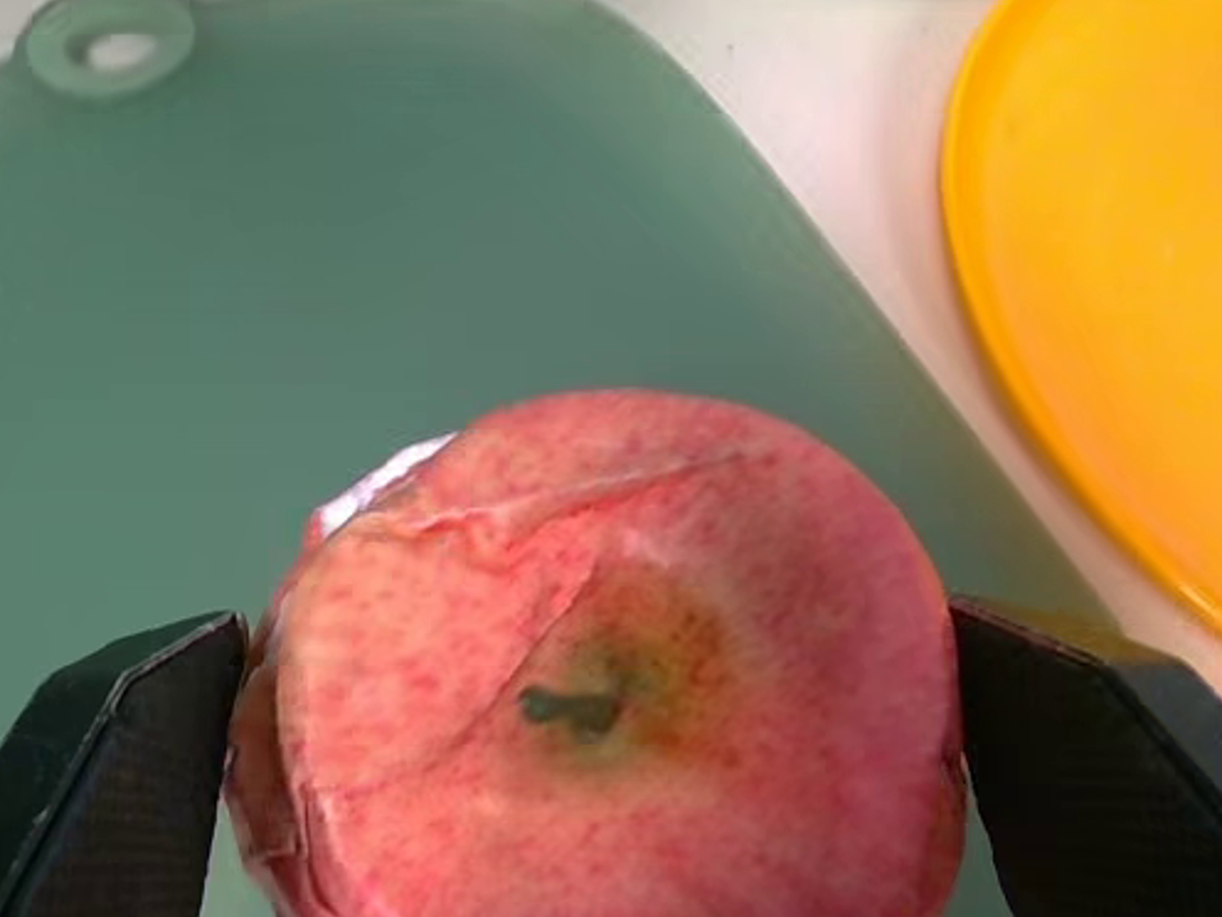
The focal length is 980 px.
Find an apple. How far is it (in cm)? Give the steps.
Pixel: (604, 758)
Endpoints: (232, 765), (959, 765)
Apparent span = 959 - 232 = 727 px
Real span ≈ 6.2 cm
Depth = focal length * real span / apparent span = 980 * 6.2 / 727 = 8.4 cm
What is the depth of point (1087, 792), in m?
0.073
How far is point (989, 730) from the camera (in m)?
0.088
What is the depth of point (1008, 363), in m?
0.174
